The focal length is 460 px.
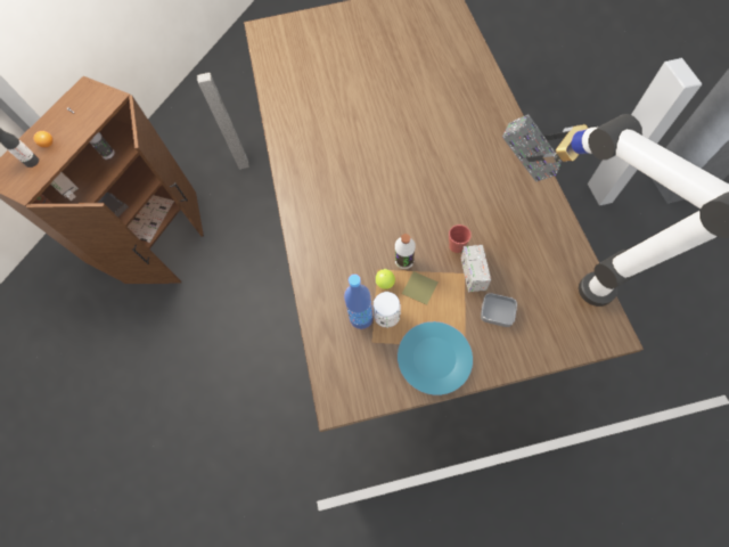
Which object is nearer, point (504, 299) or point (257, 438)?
point (504, 299)

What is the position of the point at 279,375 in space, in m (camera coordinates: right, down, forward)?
(-0.423, 0.508, 2.311)

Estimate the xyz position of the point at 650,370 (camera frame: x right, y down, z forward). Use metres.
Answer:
(1.373, 0.467, 2.221)

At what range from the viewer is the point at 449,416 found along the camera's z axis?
2.183 m

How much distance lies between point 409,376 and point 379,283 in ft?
1.019

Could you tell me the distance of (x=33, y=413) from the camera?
90.48 inches

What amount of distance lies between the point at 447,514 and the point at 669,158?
1.657m

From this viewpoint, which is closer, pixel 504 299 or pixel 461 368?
pixel 461 368

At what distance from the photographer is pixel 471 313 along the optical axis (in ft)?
4.894

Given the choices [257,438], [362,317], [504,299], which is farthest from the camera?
[257,438]

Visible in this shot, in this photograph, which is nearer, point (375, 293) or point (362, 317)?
point (362, 317)

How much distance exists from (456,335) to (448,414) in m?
0.881

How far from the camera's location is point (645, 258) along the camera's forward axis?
1188 mm

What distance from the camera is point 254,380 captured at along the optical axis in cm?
230.8

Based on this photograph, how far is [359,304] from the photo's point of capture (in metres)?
1.313

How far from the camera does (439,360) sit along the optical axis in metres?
1.428

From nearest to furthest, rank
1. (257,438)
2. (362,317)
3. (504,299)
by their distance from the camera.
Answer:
(362,317) → (504,299) → (257,438)

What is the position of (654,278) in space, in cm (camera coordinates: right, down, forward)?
(151.4, 2.7, 242.0)

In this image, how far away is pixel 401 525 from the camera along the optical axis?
2.001m

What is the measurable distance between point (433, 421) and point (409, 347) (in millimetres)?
887

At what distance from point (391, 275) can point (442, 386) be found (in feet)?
1.258

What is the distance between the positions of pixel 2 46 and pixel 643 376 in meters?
3.396

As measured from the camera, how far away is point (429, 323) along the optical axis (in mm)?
1471
